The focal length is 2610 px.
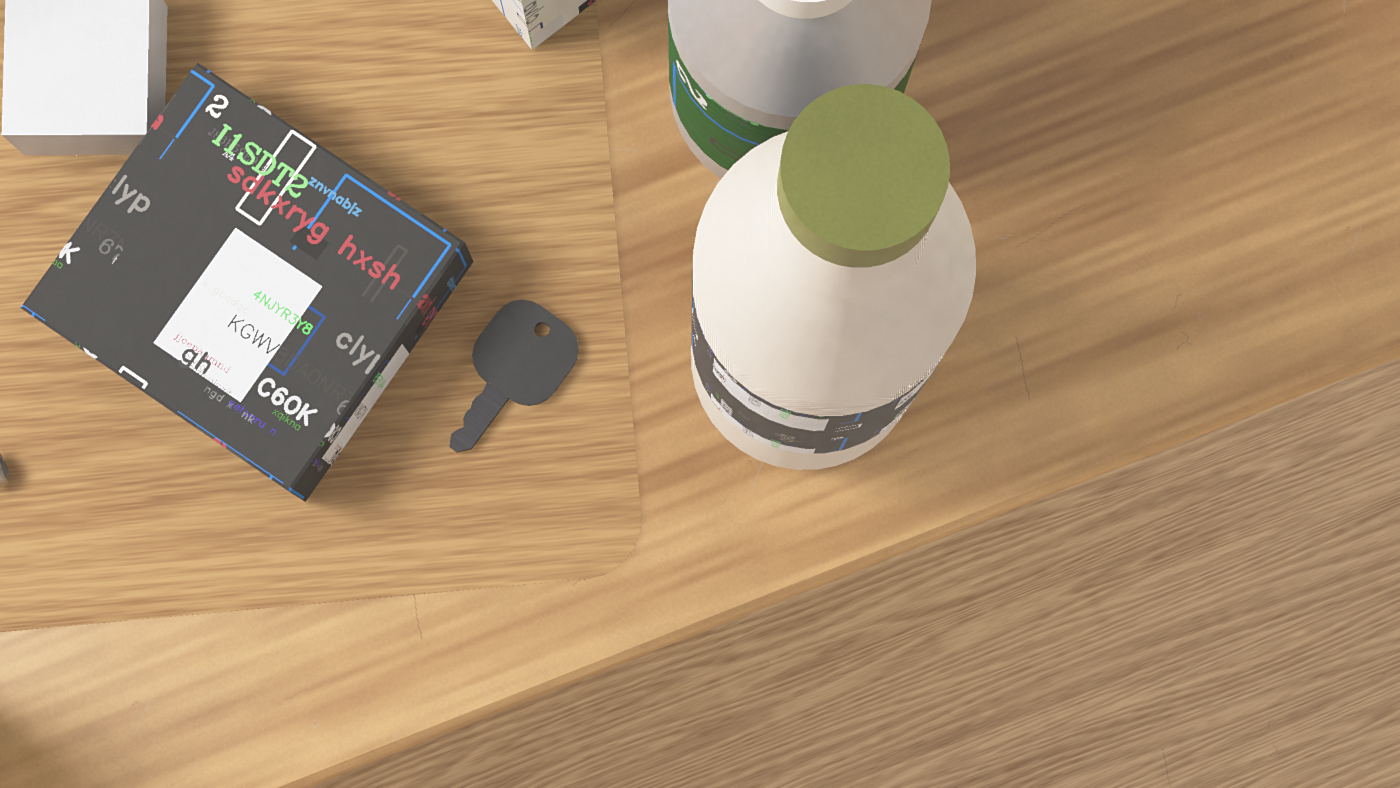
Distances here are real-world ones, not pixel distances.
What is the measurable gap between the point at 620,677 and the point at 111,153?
878 mm

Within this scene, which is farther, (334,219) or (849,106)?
(334,219)

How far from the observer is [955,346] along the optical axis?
691 millimetres

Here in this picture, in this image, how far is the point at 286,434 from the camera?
0.657 meters

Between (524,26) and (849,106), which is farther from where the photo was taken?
(524,26)

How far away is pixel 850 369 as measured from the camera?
53.6 centimetres

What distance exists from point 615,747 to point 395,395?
866mm

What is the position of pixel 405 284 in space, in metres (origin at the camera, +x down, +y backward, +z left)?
(-0.028, -0.662, 0.075)

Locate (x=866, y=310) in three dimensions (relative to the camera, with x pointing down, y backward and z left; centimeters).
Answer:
(-1.6, -51.5, -3.3)

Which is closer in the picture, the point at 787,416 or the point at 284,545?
the point at 787,416

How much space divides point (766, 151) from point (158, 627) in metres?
0.233

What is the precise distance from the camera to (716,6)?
59.4 cm

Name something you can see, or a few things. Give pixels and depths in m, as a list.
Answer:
- box (250, 281): 0.662 m
- block (82, 74): 0.674 m

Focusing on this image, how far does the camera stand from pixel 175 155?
2.185ft

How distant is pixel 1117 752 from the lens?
5.019 ft

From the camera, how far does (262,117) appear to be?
66.7cm

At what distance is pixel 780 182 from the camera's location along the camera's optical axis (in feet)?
1.522
